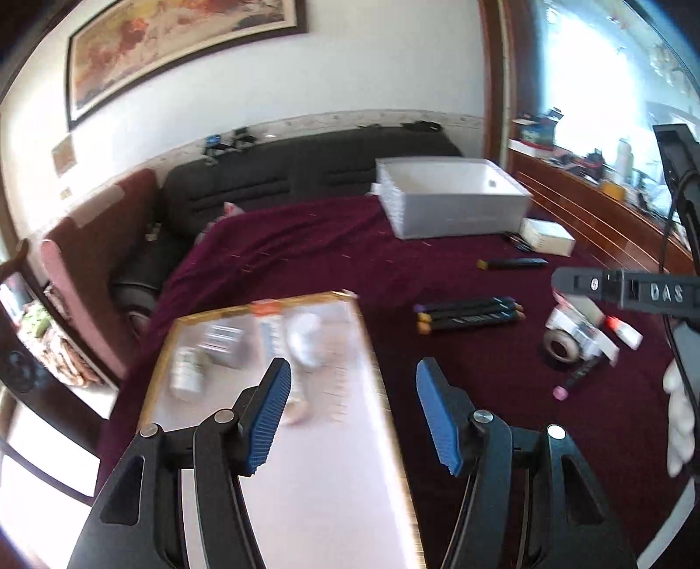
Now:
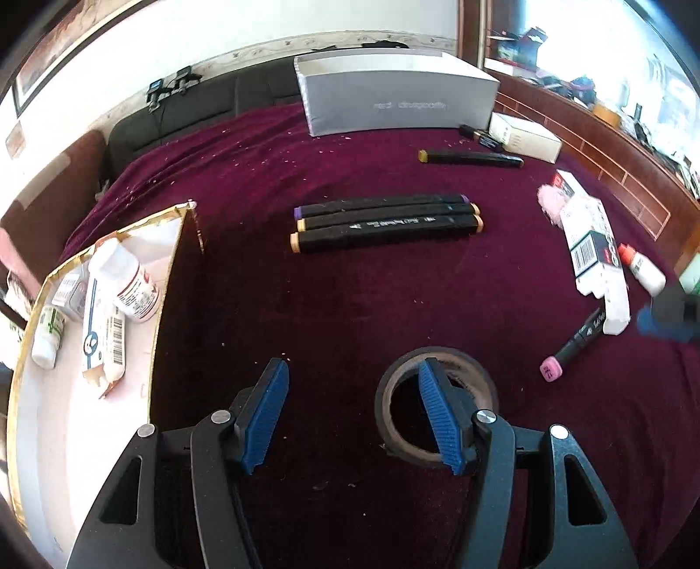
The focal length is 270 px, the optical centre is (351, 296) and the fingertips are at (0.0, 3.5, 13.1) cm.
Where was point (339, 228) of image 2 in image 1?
[447, 320]
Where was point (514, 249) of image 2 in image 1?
[541, 331]
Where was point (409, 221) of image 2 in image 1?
[484, 317]
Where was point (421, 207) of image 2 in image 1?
[489, 307]
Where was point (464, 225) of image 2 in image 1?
[514, 318]
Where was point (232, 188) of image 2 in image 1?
[356, 280]
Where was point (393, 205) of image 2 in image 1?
[474, 306]
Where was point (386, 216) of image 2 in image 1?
[471, 313]
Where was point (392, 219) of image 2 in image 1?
[474, 315]
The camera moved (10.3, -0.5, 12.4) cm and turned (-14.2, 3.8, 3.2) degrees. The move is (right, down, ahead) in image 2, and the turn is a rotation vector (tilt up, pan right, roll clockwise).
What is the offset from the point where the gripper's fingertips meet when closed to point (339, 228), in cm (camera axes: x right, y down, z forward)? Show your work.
In image 1: (447, 320)
Lens distortion: too large to triangulate
Depth by eye ≈ 17.9 cm
Right of the camera ≈ -0.8 cm
Down from the camera ≈ -4.7 cm
Offset = (right, down, depth) - fingertips = (-0.8, -4.7, 17.9) - (0.0, 3.5, 13.1) = (-0.8, -8.2, 4.8) cm
Would closing now pinch that exact spot? no
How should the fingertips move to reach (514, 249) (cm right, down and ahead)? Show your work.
In image 1: (541, 331)
Lens distortion: too large to triangulate
Depth by eye ≈ 18.2 cm
Right of the camera ≈ 12.8 cm
Down from the camera ≈ -3.8 cm
Offset = (right, down, depth) - fingertips = (12.8, -3.8, 18.2) - (0.0, 3.5, 13.1) = (12.8, -7.3, 5.1) cm
Would closing now pinch that exact spot? no
